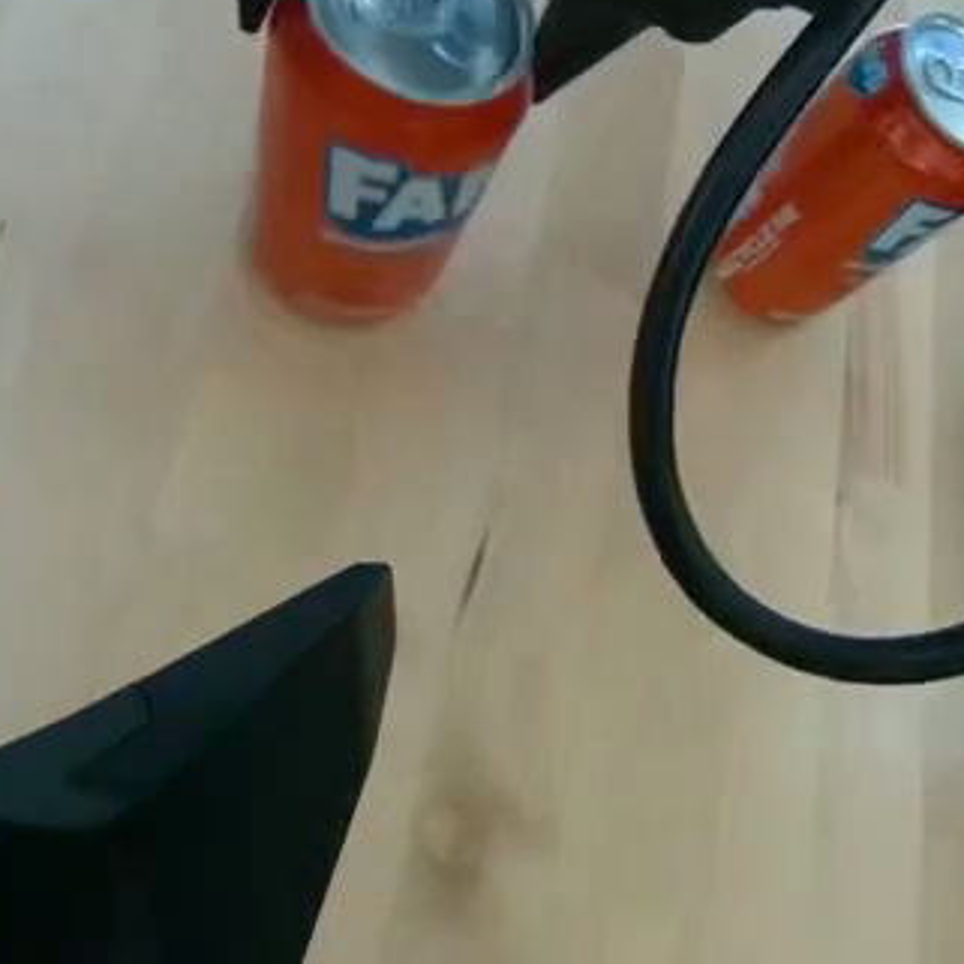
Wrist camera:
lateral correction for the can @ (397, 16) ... left
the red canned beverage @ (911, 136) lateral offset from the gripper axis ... right 3.3 inches
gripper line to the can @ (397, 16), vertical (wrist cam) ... up 2.7 inches
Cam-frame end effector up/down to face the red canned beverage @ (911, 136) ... up
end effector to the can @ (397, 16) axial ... 5.8 inches
